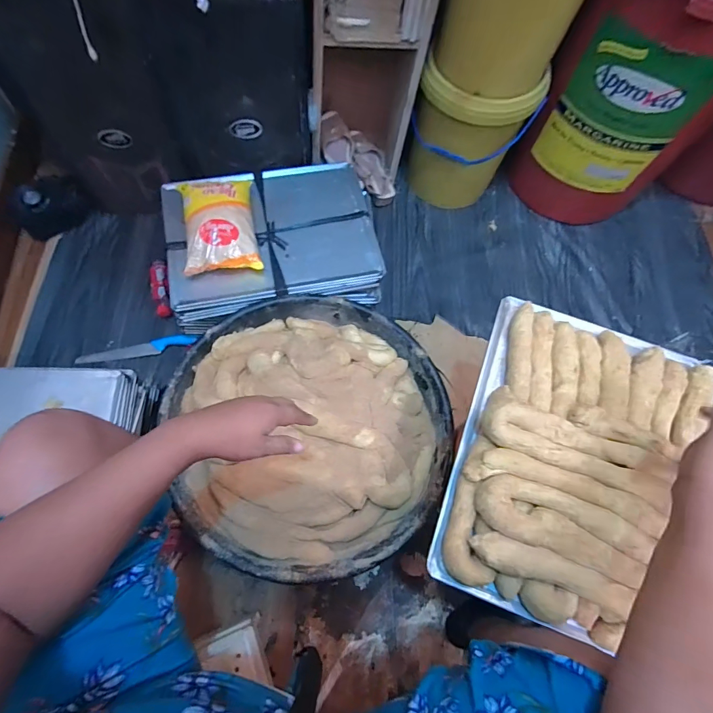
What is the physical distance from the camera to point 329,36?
0.77 metres

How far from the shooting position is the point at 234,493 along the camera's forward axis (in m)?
0.63

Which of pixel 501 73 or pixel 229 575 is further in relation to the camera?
pixel 501 73

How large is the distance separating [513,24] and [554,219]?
1.749ft

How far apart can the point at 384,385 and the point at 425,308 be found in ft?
1.19

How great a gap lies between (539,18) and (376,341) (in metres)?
0.65

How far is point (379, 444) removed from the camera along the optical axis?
0.66m

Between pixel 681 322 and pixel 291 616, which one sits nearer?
pixel 291 616

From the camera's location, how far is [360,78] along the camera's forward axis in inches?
41.31

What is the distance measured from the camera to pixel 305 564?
24.58 inches

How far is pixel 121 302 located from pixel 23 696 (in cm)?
86.0

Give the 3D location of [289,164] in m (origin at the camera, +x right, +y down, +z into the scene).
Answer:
(-0.165, -0.456, 0.921)

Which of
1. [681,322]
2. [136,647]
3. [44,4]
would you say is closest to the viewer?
[136,647]

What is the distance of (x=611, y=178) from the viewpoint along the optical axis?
985 millimetres

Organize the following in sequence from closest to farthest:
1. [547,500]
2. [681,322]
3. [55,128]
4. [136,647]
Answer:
[136,647]
[547,500]
[55,128]
[681,322]

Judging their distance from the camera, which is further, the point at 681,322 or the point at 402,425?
the point at 681,322

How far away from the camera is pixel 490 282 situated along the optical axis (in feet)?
3.53

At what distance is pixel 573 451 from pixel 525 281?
702 millimetres

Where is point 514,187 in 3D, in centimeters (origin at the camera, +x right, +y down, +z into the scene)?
(45.5, -48.3, 114.9)

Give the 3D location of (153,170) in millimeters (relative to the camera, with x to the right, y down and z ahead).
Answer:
(-482, -434, 884)

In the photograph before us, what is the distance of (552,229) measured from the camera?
114.4 centimetres

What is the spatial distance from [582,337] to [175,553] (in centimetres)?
86.0

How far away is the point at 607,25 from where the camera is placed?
2.559 feet
